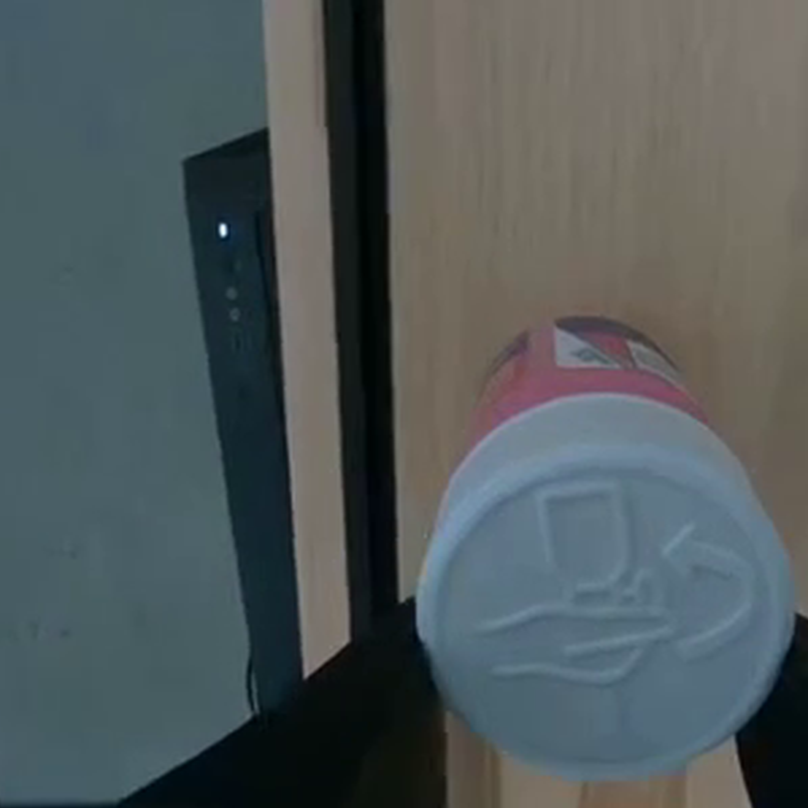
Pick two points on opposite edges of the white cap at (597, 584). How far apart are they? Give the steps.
Real size ≈ 3.6 cm
Endpoints: (436, 534), (787, 645)
Size in pixels = √((787 - 436)² + (645 - 534)²) = 368 px
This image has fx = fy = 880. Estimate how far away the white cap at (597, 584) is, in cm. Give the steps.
Distance = focal length × real size / size in pixels = 880 × 3.6 / 368 = 8.6 cm
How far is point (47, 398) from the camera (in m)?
1.20
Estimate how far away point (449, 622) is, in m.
0.09
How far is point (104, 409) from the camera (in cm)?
119.3
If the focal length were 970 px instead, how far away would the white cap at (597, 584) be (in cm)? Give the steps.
Distance = focal length × real size / size in pixels = 970 × 3.6 / 368 = 9.5 cm
